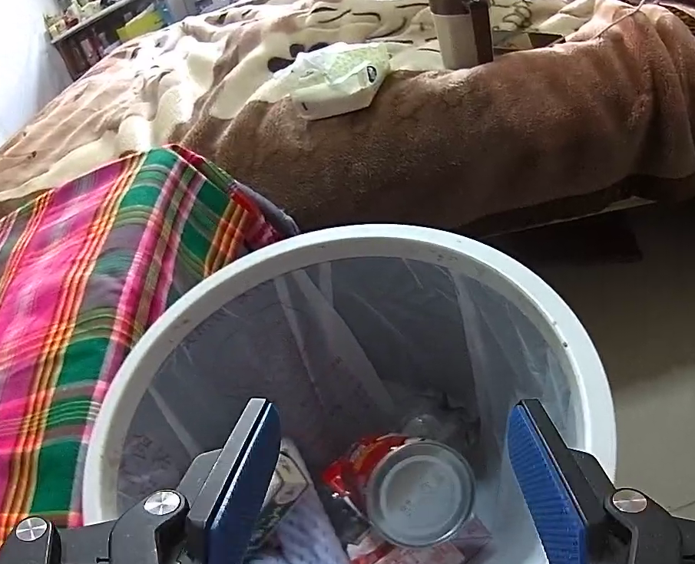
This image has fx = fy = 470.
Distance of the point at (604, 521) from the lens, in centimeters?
It's 6.6 centimeters away.

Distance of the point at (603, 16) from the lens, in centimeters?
It's 54.6 centimeters away.

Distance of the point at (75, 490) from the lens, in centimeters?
It's 19.1 centimeters away.

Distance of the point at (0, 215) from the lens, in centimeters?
It's 64.2 centimeters away.

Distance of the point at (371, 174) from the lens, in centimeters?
It's 51.7 centimeters away.

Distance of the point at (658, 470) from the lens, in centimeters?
It's 52.7 centimeters away.

